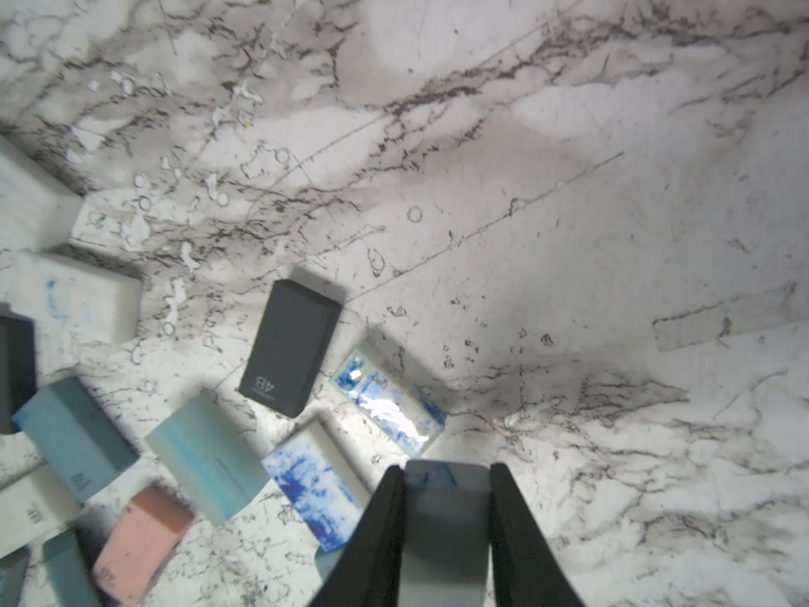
Moving sideways, through which edge could the pink eraser at pixel (x=153, y=523) leave the frame only after the longer trip: right or left? -> right
If the image is cropped to the columns between its left edge and the black eraser at pixel (x=298, y=323)'s center, is the pink eraser at pixel (x=153, y=523)'s center inside the crop? -> yes
